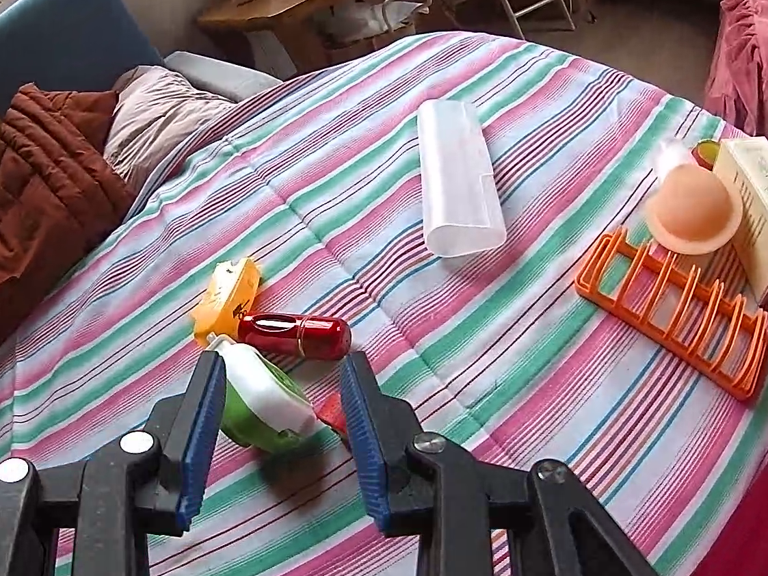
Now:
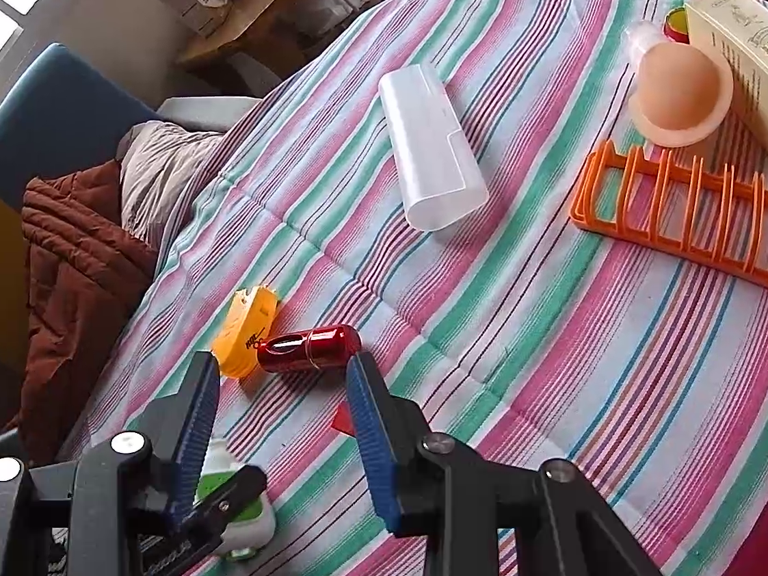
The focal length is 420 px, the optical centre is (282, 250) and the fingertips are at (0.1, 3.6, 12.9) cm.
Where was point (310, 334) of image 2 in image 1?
[303, 320]
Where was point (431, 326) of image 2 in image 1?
[426, 344]
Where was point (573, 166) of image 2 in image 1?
[584, 240]
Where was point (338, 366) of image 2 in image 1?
[324, 357]
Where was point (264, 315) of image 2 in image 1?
[250, 288]
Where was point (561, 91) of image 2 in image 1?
[587, 172]
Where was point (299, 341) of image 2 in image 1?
[290, 323]
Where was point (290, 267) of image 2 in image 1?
[285, 249]
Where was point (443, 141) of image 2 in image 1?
[474, 179]
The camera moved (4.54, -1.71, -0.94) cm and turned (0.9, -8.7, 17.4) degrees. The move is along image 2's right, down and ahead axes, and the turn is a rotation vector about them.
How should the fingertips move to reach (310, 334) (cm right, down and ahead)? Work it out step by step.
In image 1: (303, 320)
Lens distortion: small
Without the rotation = (303, 320) rotated by (-0.9, 8.7, -17.4) degrees = (389, 309)
Parallax in x = 389 - 310 = 79 px
Pixels from centre = 389 - 282 = 107 px
Depth = (focal length · move right - pixels from centre · move ahead) / parallax = (420 · 4.54 - 107 · (-0.94)) / 79 = (1906.8 - (-100.58)) / 79 = 2007.38 / 79 = 25.4 cm
Right of the camera = (x - centre x) · depth / focal length = (310 - 282) · 25.4 / 420 = 1.7 cm
Down from the camera = (y - centre y) · depth / focal length = (334 - 250) · 25.4 / 420 = 5.1 cm
Offset = (right, down, depth) - fingertips = (1.7, 5.1, 25.4) - (0.1, 3.6, 12.9) = (1.6, 1.5, 12.5) cm
Between the fingers? no
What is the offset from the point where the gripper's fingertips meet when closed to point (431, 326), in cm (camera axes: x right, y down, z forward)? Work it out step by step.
In image 1: (426, 344)
Lens distortion: small
Without the rotation = (426, 344) rotated by (-0.9, 8.7, -17.4) degrees = (526, 297)
Parallax in x = 526 - 431 = 95 px
Pixels from centre = 526 - 282 = 244 px
Depth = (focal length · move right - pixels from centre · move ahead) / parallax = (420 · 4.54 - 244 · (-0.94)) / 95 = (1906.8 - (-229.36)) / 95 = 2136.16 / 95 = 22.5 cm
Right of the camera ≈ 8.5 cm
Down from the camera ≈ 4.3 cm
Offset = (right, down, depth) - fingertips = (8.5, 4.3, 22.5) - (0.1, 3.6, 12.9) = (8.4, 0.7, 9.6) cm
Between the fingers? no
